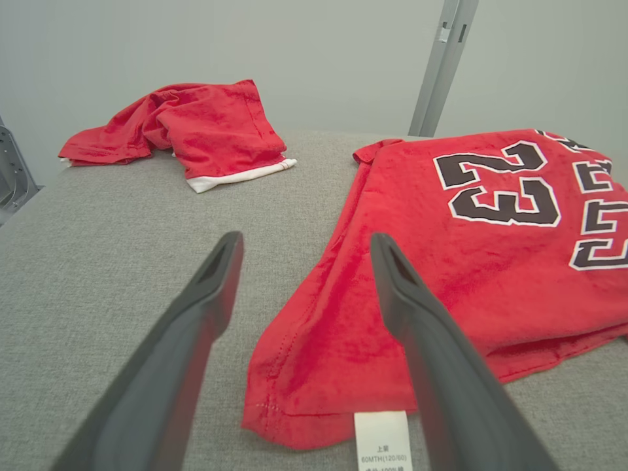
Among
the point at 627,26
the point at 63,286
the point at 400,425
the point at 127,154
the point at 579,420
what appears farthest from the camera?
the point at 627,26

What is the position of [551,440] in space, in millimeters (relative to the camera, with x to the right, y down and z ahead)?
(130, 112, 178)

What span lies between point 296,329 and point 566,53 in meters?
0.92

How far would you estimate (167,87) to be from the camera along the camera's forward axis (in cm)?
36.8

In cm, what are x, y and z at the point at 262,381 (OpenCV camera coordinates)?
(-2.5, 7.1, 15.6)

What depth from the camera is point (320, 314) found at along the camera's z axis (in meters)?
0.18

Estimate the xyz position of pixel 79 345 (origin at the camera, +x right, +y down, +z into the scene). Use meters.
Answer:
(-0.139, 0.066, 0.181)

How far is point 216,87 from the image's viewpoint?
1.173 feet

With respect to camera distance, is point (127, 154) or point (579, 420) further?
point (127, 154)

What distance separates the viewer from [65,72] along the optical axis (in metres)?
0.63

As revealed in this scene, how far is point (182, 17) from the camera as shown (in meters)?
0.60

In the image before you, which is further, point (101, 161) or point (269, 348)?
point (101, 161)

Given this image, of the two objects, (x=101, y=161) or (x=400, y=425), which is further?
(x=101, y=161)

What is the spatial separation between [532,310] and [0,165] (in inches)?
40.95

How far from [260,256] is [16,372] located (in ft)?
0.53

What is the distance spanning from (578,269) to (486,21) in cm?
67.6

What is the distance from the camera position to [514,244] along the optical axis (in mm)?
230

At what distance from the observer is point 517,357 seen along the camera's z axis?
0.656 feet

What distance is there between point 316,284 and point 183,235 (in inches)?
4.78

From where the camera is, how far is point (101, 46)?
607 millimetres

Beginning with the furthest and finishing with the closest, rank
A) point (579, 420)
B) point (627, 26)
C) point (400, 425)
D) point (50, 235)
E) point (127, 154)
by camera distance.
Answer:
point (627, 26)
point (127, 154)
point (50, 235)
point (579, 420)
point (400, 425)

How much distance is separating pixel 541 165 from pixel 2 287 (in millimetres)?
410

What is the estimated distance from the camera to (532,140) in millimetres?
270
